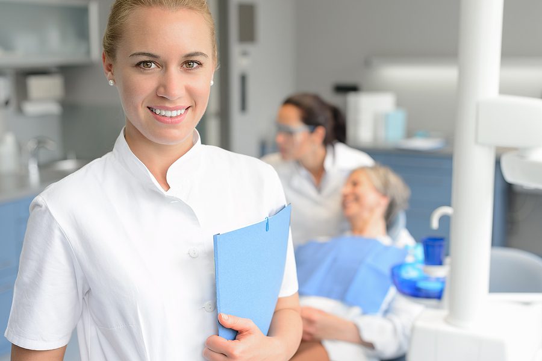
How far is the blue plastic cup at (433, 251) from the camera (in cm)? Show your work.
Opposite edges: (433, 236), (433, 265)
True size ≈ 9.8 cm
Size in the image = 265 − 236 = 29 px
Focal length ≈ 680 px
Distance from the camera = focal length × true size / size in the image = 680 × 9.8 / 29 = 229.8 cm
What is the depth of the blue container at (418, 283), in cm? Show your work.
Opposite edges: (391, 276), (445, 282)
True size ≈ 18.2 cm
Size in the image = √((445 − 391)² + (282 − 276)²) = 54 px
Distance from the camera = focal length × true size / size in the image = 680 × 18.2 / 54 = 229.2 cm
